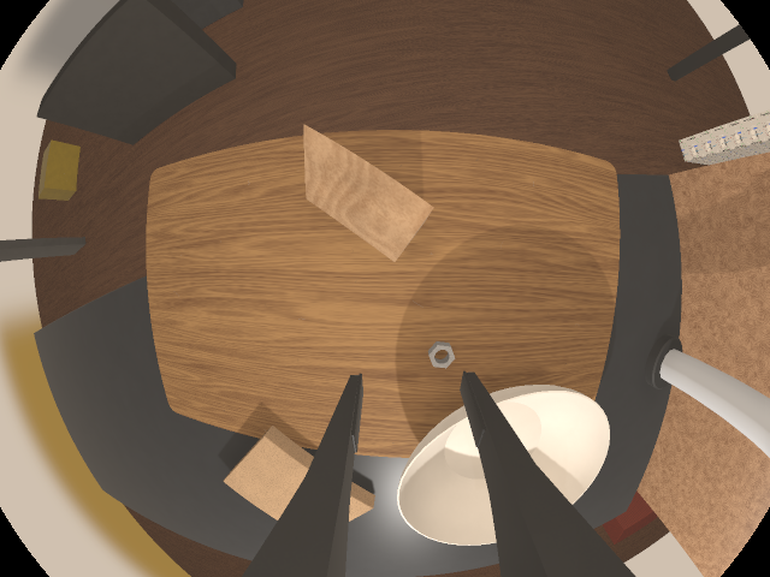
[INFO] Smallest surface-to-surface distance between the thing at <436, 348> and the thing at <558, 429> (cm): 4.7
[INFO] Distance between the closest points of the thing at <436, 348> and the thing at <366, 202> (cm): 9.9
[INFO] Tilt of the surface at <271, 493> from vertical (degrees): 90
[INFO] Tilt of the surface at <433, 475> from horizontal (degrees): 44
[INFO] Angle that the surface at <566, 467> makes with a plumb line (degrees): 36
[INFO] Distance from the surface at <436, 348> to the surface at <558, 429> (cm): 21.8
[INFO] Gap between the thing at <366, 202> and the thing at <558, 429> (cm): 16.1
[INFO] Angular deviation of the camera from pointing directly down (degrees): 8
